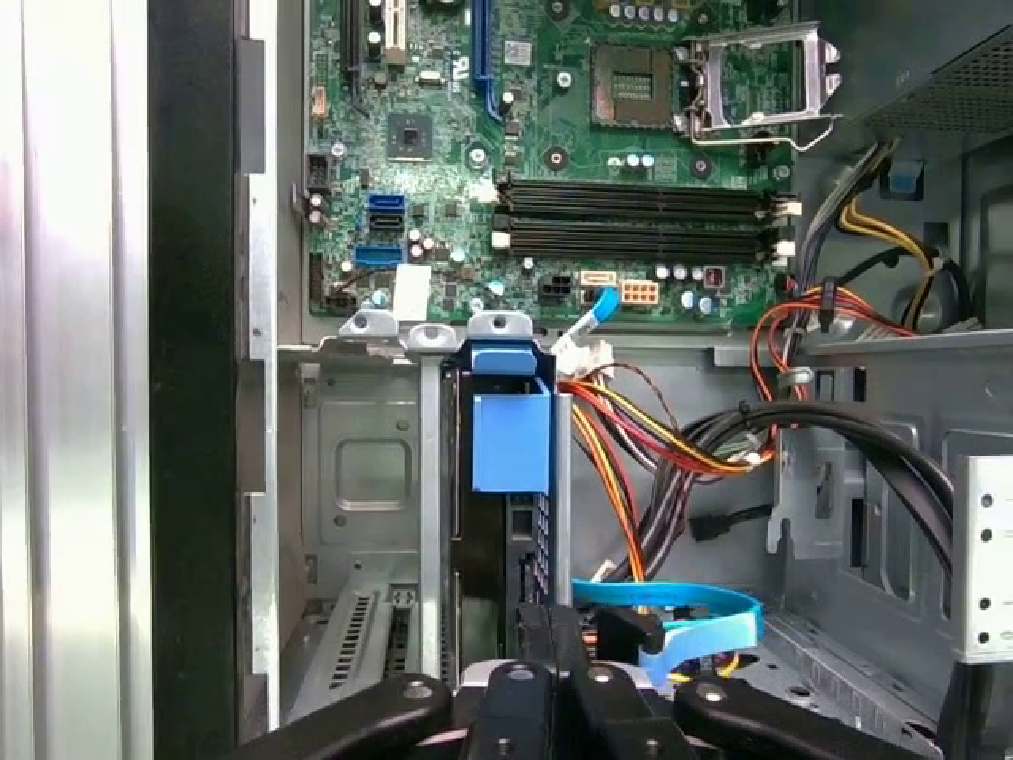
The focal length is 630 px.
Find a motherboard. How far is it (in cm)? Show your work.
Pixel: (500, 162)
Endpoints: (306, 164), (792, 164)
Apparent size = 792 - 306 = 486 px
Real size ~ 24.1 cm
Depth = focal length * real size / apparent size = 630 * 24.1 / 486 = 31.2 cm
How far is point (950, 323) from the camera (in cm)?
33.3
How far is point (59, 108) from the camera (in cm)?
29.7
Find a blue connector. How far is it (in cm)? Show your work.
Pixel: (368, 254)
Endpoints: (353, 256), (404, 256)
Apparent size = 404 - 353 = 51 px
Real size ~ 2.4 cm
Depth = focal length * real size / apparent size = 630 * 2.4 / 51 = 29.6 cm
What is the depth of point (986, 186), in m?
0.33
